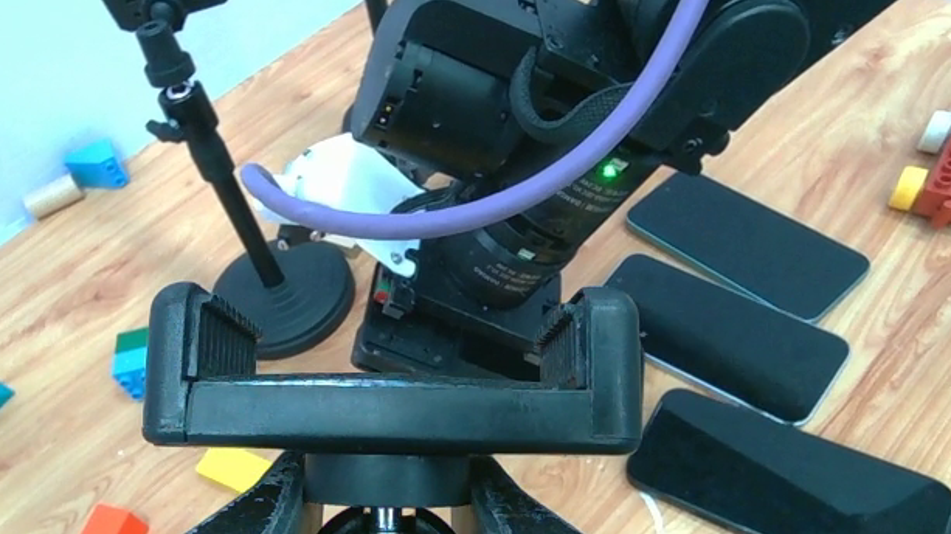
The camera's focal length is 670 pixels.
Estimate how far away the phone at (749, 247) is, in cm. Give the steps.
True size ~ 14.4 cm
Edges: (647, 196), (844, 294)
Size in the image = sqrt((844 - 647)**2 + (294 - 196)**2) = 220 px
Depth = focal length * true size / size in the image = 670 * 14.4 / 220 = 43.9 cm
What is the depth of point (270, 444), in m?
0.097
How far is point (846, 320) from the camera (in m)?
0.408
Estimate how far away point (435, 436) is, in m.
0.095
